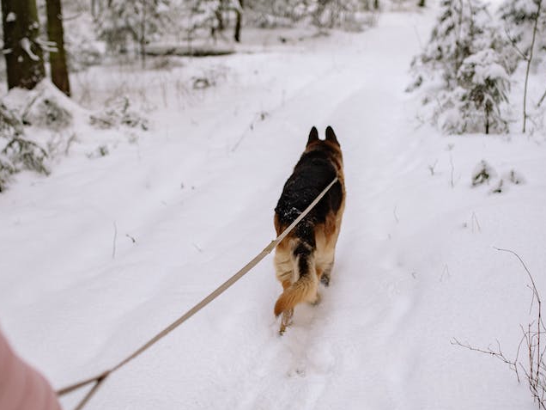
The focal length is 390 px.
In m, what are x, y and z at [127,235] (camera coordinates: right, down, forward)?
(-1.68, 0.36, 4.62)

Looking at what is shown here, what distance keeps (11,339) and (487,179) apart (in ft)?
16.1

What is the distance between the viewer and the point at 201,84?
11214mm

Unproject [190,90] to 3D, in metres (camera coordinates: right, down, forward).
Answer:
(-2.26, -3.14, 11.01)

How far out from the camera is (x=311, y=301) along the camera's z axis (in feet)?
10.1

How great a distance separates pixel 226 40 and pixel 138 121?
11086 mm

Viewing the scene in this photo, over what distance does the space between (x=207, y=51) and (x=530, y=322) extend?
1543 cm

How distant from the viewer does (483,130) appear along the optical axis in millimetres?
6207

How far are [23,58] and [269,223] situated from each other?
241 inches

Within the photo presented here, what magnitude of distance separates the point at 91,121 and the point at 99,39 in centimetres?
900

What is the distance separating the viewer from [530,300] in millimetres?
2829

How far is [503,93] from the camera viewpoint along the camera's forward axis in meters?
5.89

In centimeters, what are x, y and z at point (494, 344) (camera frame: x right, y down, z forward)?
(151, 95, 259)

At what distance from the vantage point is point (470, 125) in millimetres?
6275

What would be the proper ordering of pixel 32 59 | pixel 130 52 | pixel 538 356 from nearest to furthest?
pixel 538 356, pixel 32 59, pixel 130 52

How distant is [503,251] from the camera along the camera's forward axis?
3.36 meters

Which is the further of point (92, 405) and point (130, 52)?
point (130, 52)

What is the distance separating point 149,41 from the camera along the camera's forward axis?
14971mm

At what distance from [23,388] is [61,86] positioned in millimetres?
10227

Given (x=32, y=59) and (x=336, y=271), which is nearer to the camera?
(x=336, y=271)

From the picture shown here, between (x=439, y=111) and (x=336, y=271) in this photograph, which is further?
(x=439, y=111)

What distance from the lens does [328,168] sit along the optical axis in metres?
3.90

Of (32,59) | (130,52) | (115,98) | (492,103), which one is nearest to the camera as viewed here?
(492,103)
